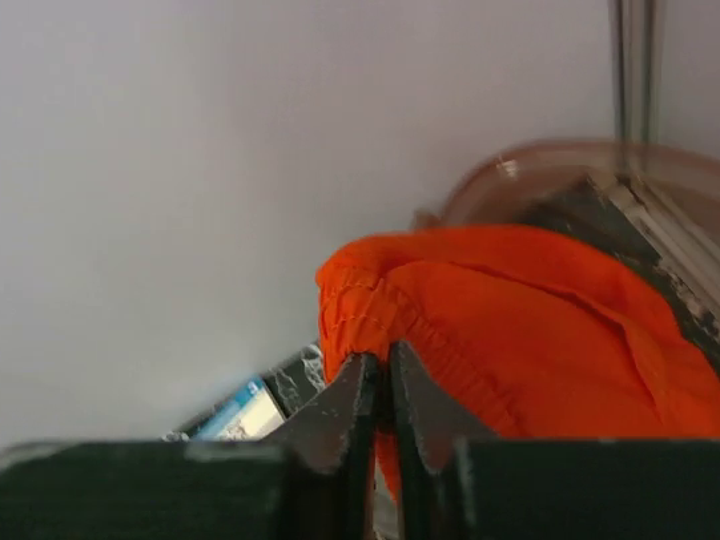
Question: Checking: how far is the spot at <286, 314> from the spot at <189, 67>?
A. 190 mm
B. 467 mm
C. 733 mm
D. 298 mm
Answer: D

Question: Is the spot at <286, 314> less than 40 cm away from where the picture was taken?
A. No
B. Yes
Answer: A

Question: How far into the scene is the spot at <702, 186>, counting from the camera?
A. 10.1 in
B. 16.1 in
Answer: B

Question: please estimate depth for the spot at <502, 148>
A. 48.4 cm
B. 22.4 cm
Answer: A

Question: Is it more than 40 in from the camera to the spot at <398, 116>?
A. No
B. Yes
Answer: A

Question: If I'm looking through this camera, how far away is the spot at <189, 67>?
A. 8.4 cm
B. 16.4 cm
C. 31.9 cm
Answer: C

